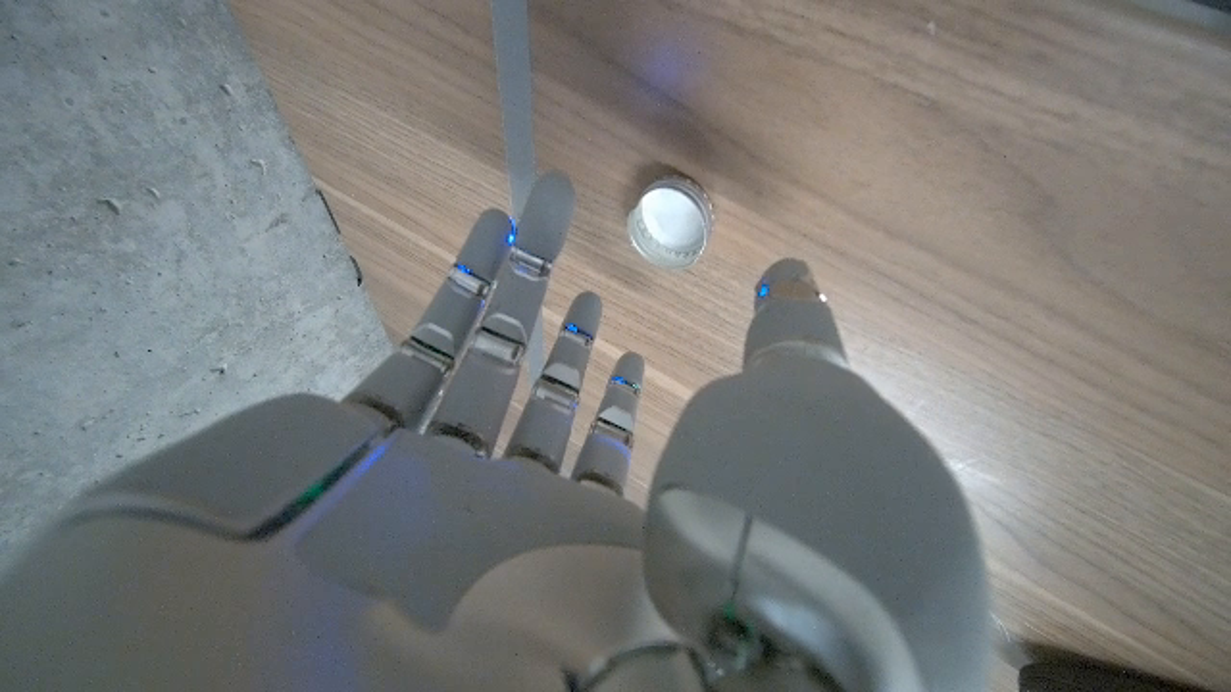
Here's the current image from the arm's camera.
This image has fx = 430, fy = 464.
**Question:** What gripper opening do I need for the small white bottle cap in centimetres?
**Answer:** 3.5 centimeters

